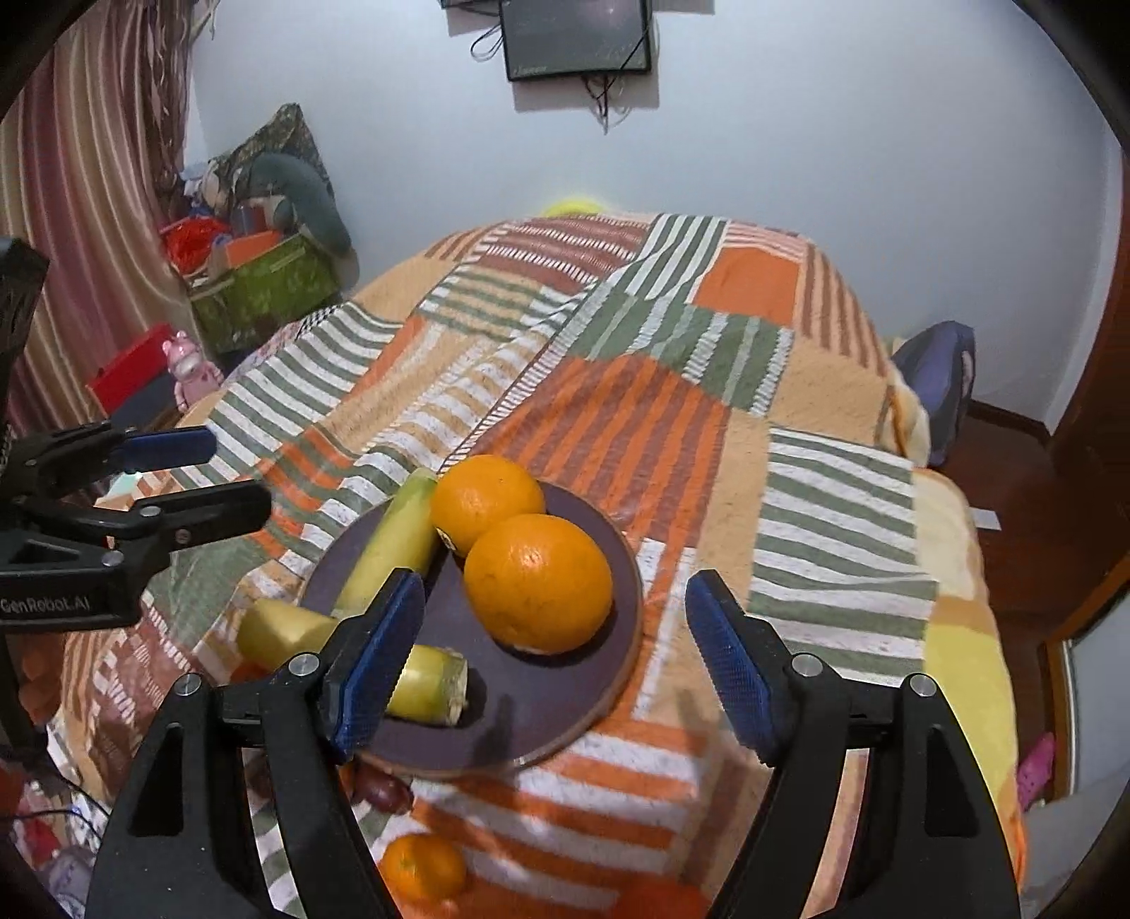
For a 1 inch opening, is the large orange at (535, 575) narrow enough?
no
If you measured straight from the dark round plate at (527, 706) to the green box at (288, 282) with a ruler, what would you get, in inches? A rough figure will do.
63 inches
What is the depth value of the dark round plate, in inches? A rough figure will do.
7 inches
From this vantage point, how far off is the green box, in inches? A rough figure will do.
48 inches
